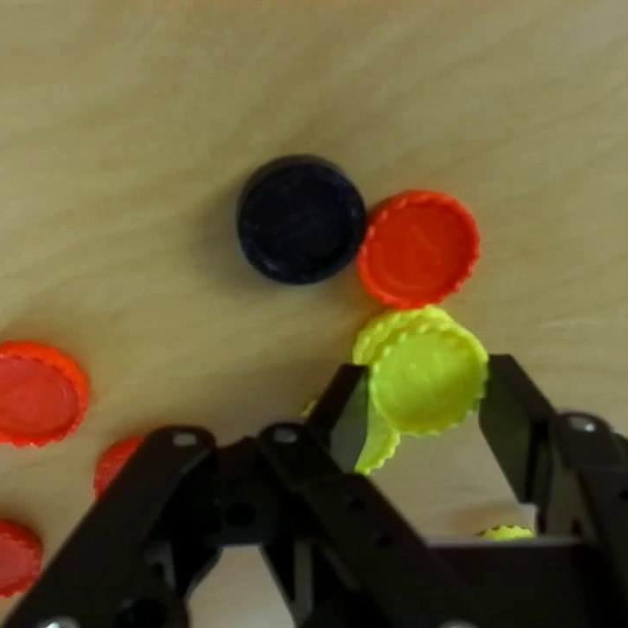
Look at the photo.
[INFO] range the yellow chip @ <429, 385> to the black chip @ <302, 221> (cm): 5.7
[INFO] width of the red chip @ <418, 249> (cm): 3.1
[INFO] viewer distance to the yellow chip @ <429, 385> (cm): 17.4
